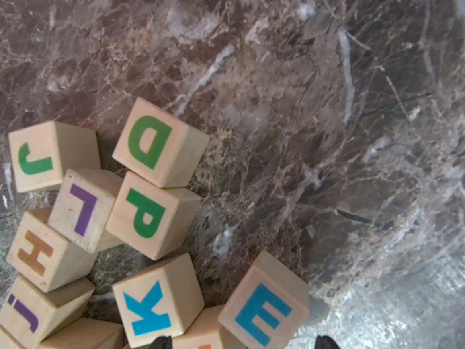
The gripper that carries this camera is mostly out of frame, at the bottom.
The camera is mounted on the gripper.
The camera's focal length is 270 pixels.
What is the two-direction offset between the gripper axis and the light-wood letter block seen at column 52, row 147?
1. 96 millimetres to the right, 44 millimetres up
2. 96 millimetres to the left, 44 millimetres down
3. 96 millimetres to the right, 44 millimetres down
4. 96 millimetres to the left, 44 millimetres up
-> 4.
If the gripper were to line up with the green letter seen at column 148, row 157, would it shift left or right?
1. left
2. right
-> 1.
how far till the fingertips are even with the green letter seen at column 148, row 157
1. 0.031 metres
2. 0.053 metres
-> 2.
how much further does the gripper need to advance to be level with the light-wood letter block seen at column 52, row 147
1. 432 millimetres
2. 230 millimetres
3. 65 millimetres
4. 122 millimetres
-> 3.
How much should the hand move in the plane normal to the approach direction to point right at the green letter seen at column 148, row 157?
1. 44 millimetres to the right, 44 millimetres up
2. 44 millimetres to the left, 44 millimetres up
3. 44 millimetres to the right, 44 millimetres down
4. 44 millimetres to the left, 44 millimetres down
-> 2.
